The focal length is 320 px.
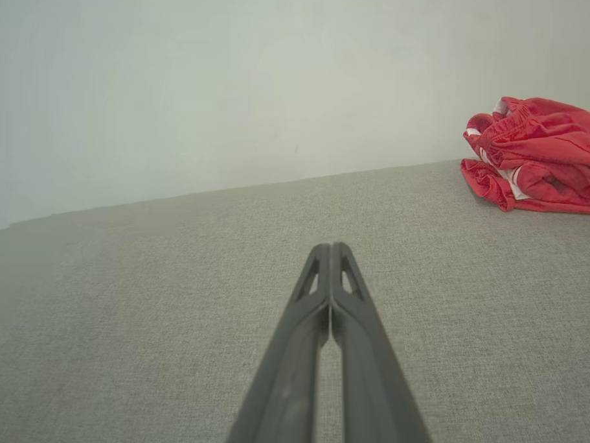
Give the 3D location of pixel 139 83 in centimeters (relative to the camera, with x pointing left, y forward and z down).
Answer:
(28.9, 66.3, -25.8)

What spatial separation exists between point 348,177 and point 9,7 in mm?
693

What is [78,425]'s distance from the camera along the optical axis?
0.701ft

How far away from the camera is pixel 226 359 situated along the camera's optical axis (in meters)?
0.228

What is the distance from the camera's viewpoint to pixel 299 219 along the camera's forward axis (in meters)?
0.370

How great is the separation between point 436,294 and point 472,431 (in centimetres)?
9.8

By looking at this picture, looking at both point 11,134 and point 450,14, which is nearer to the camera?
point 450,14

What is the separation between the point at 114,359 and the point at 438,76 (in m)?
0.609

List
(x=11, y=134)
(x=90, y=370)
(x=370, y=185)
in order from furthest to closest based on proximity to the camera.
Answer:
1. (x=11, y=134)
2. (x=370, y=185)
3. (x=90, y=370)

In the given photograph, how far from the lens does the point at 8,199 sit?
85.2 cm

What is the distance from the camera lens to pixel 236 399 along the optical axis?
0.202 m

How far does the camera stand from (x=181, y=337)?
0.253 m

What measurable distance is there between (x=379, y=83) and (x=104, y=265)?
19.97 inches

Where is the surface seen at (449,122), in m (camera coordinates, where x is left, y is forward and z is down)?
(-0.292, 0.581, -0.188)

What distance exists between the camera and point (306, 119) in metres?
0.632

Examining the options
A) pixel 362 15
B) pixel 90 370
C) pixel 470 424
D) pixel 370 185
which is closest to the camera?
pixel 470 424

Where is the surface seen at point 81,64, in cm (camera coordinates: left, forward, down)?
(39.5, 66.6, -29.2)

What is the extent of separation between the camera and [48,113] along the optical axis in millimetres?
726

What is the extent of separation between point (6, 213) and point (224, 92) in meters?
0.667

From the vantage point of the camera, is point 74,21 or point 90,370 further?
point 74,21

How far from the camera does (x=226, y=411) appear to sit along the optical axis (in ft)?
0.649

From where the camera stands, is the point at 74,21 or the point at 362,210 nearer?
the point at 362,210

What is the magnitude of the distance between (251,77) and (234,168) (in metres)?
0.183
